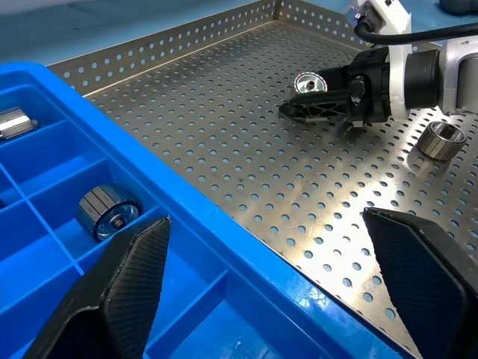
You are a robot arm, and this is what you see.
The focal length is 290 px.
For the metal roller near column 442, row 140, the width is 3.8 cm.
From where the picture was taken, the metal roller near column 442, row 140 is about 29.0 cm away.
